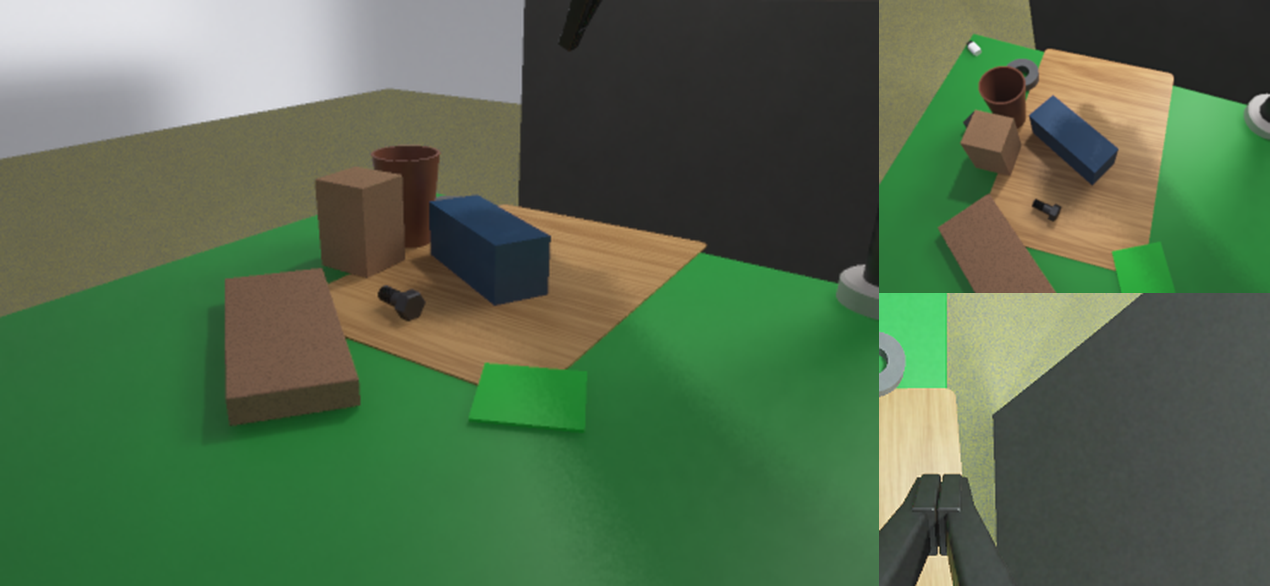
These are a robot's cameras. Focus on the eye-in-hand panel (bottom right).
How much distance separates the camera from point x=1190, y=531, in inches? Depth: 17.1 inches.
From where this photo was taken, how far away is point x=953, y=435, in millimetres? About 327 millimetres.
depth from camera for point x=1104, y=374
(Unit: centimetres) Somewhere near 60.7 centimetres.
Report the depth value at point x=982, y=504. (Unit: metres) The depth is 1.062 metres.
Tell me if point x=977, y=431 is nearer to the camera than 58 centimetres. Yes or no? No
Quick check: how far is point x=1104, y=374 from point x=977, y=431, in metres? Around 0.634 metres.
